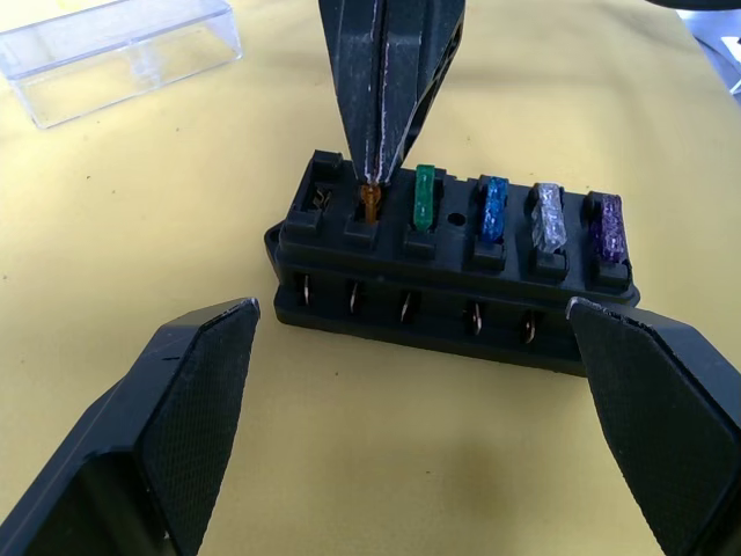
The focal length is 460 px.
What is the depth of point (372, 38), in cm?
10.3
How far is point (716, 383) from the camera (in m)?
0.06
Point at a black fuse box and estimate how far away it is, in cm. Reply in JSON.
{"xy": [444, 290], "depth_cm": 11.7}
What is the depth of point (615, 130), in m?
0.19
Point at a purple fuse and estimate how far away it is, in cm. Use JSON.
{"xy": [608, 228], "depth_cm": 11.3}
